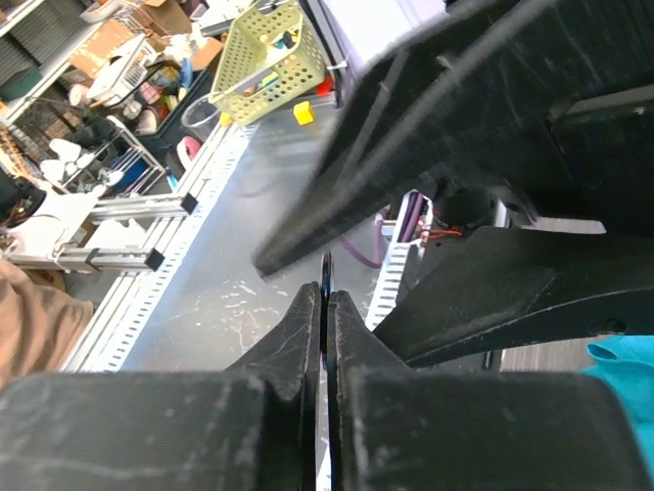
Question: Tell me the distance between the camera and point (83, 53). Round it.
Answer: 2.82 metres

Question: Tell me the distance from the viewpoint to point (25, 78). Round it.
Answer: 3.42 metres

Question: Let me know the depth of point (501, 306). Round it.
Answer: 0.13 metres

Question: Point (366, 203) — depth? Round it.
Answer: 0.12 metres

Question: Not the pixel distance, the real one: how far is point (83, 53) from point (501, 306)? Round it.
Answer: 3.37 metres

Question: What's the camera-distance offset of point (177, 317) beyond point (503, 364)? Round it.
Answer: 0.22 metres

Question: Quick sanity check: point (211, 354) more than 0.4 metres out from the camera?
Answer: Yes

Question: Measure the straight-line distance from point (25, 78) to point (366, 203). Round it.
Answer: 4.25 metres

